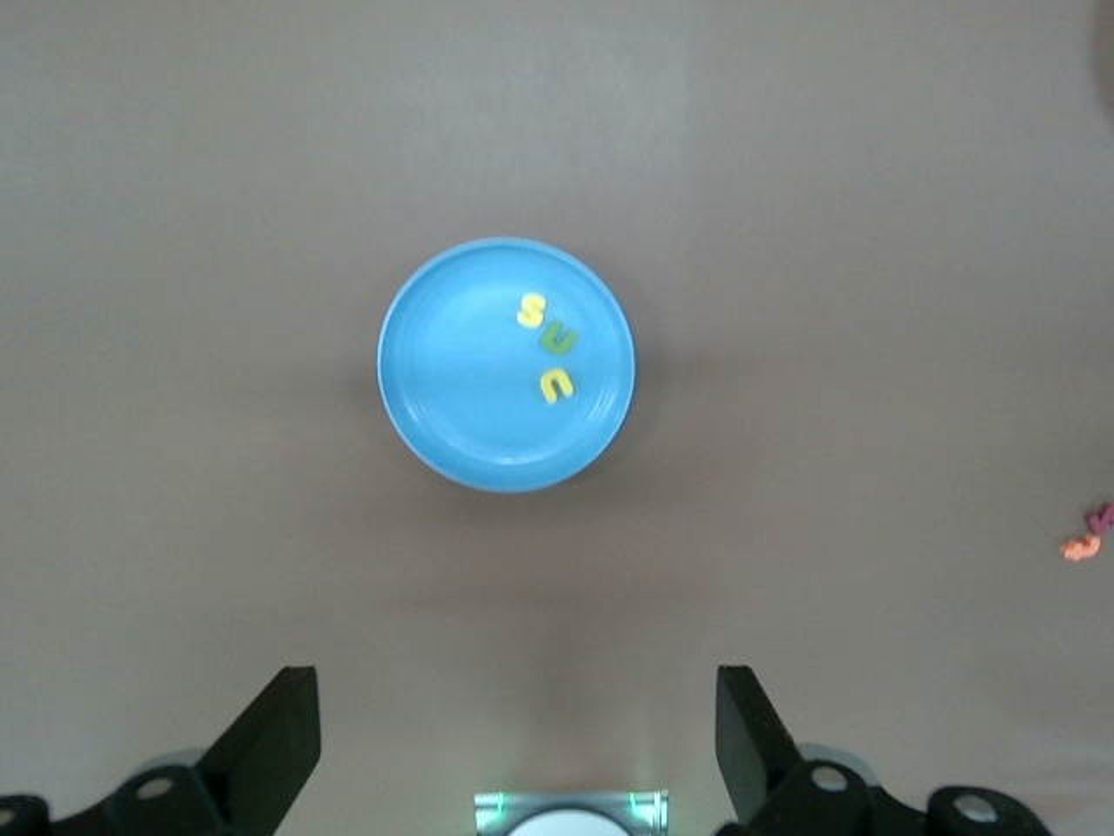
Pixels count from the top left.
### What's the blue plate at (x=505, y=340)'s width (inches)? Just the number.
7.7

